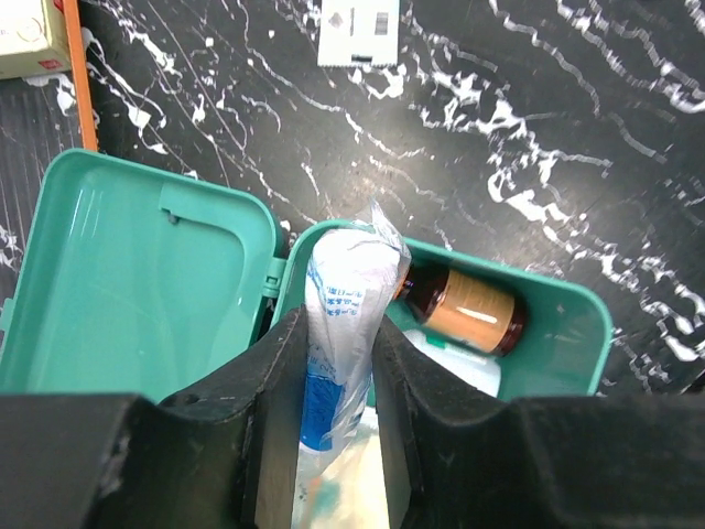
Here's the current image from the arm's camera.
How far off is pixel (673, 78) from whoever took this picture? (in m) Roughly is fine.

Approx. 0.31 metres

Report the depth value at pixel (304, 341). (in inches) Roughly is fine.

Approx. 5 inches

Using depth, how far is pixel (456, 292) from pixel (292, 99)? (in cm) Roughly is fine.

Approx. 19 centimetres

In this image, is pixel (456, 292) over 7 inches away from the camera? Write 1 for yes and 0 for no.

1

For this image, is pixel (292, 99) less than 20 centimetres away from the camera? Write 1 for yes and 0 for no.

0

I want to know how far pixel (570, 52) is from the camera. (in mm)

Approx. 317 millimetres

